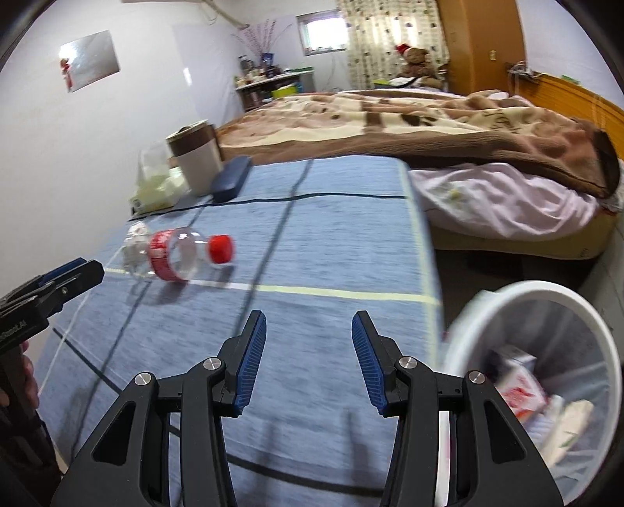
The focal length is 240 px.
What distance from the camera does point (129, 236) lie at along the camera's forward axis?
322mm

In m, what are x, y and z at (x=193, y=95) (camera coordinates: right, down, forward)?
(-0.920, -1.332, 1.466)

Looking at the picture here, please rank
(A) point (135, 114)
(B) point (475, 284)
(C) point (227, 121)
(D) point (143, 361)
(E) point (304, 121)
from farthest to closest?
1. (C) point (227, 121)
2. (A) point (135, 114)
3. (E) point (304, 121)
4. (B) point (475, 284)
5. (D) point (143, 361)

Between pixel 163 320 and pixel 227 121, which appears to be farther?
pixel 227 121

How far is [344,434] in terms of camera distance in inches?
4.80

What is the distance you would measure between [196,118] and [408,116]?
1.67 m

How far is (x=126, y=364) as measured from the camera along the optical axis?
0.18m

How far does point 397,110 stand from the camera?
2.449 feet

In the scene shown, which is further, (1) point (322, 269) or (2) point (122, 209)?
(2) point (122, 209)

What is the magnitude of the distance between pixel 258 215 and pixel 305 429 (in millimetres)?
262

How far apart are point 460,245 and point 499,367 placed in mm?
377

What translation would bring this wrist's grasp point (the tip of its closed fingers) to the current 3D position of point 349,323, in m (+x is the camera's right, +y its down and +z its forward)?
(0.032, 0.014, 0.051)

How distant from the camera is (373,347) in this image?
3.33 inches

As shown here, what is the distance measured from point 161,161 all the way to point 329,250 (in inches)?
15.47

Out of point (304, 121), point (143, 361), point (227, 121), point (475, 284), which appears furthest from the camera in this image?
point (227, 121)

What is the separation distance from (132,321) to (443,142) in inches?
24.66

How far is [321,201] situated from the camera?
12.06 inches

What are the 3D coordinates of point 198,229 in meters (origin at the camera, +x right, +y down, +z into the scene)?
(-0.160, -0.044, 0.330)

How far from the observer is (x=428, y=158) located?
0.44 m

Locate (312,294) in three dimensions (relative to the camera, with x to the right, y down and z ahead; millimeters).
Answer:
(6, 31, 207)

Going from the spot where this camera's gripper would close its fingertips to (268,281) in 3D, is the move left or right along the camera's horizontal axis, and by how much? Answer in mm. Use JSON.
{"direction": "left", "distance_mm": 37}

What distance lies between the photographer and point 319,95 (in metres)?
1.18

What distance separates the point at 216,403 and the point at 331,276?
0.17 meters

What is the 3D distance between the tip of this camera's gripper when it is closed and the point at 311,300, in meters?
0.07

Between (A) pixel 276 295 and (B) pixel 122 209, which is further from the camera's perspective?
(B) pixel 122 209

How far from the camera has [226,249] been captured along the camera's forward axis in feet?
0.75

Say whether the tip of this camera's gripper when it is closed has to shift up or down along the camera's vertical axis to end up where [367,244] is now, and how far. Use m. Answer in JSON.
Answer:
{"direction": "up", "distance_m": 0.051}
